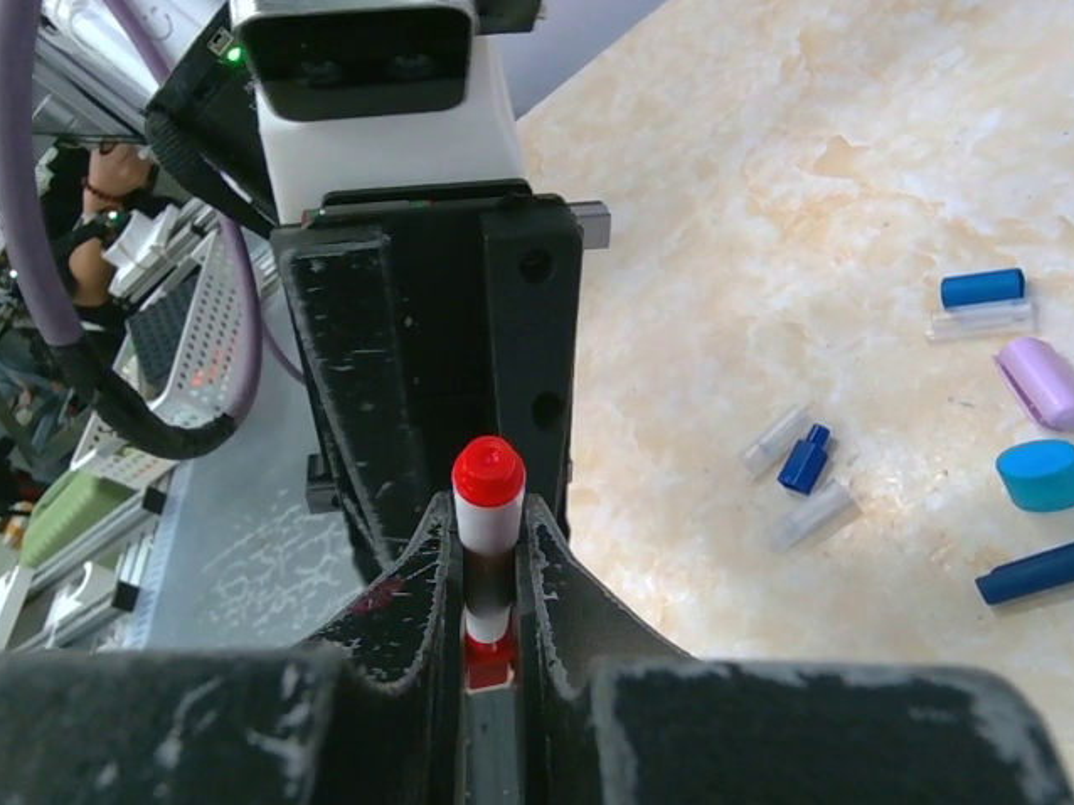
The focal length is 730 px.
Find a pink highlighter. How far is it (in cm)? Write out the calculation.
Pixel: (1059, 403)
Edge pixels: (1025, 408), (1071, 369)
Apparent span = √((1071 − 1025)² + (408 − 369)²) = 60 px
Actual span ≈ 2.2 cm
Depth = focal length × actual span / apparent span = 730 × 2.2 / 60 = 26.8 cm
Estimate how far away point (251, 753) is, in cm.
3.2
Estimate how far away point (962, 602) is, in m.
0.284
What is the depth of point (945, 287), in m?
0.337
